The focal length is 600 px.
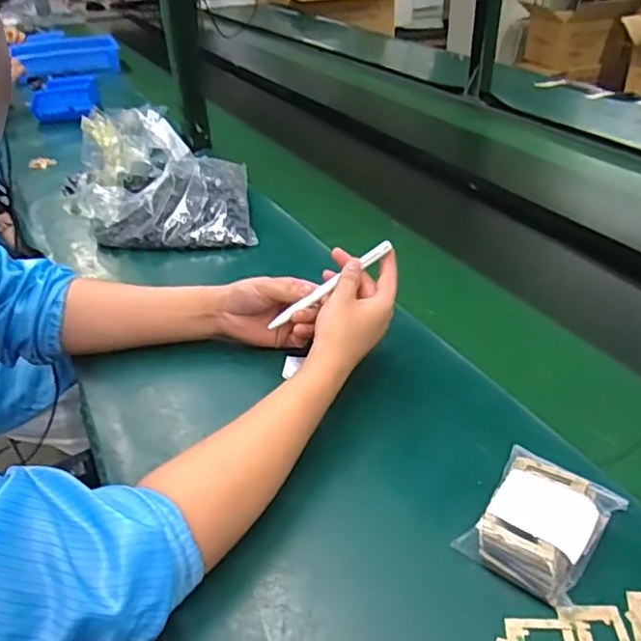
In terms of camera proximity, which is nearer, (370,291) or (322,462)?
(322,462)

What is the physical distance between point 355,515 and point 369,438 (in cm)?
7.2

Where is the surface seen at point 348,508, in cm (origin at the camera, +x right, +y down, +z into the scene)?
(2.2, 14.9, 47.2)

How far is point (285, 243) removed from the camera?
2.706ft

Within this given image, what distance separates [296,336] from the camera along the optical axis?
22.88 inches

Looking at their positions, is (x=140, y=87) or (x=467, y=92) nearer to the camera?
(x=467, y=92)

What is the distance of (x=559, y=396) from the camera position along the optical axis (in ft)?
1.857

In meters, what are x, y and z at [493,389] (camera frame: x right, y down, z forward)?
(0.158, 0.063, 0.539)

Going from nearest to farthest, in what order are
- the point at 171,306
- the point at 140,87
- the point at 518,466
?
the point at 518,466, the point at 171,306, the point at 140,87

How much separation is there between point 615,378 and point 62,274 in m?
0.575

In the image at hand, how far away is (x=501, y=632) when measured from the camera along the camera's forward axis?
1.259 ft

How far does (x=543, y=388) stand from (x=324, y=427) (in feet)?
0.716

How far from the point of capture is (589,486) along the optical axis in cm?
43.9

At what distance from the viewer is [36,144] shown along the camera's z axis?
1.295m

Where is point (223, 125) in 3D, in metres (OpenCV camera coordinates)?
(-0.180, -0.362, 1.119)

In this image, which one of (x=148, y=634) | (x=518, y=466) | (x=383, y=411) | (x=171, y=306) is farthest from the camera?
(x=171, y=306)

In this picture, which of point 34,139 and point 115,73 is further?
point 115,73

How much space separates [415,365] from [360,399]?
0.067 meters

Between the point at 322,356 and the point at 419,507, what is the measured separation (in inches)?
5.64

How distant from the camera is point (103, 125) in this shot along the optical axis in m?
0.812

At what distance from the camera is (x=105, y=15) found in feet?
8.153

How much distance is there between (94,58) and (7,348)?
4.123ft

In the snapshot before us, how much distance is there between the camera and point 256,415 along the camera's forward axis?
46.7cm
